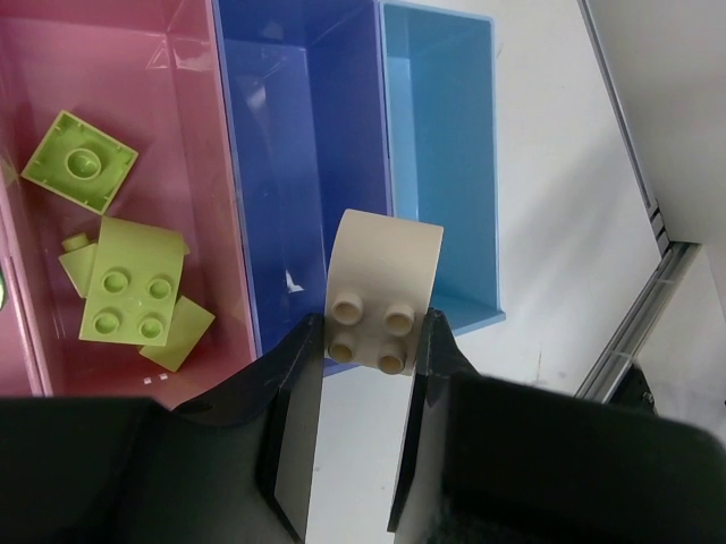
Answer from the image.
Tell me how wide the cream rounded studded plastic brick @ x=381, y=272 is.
0.031 m
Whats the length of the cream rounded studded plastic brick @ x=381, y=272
0.048 m
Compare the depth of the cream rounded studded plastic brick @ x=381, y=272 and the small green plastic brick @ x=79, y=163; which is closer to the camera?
The cream rounded studded plastic brick
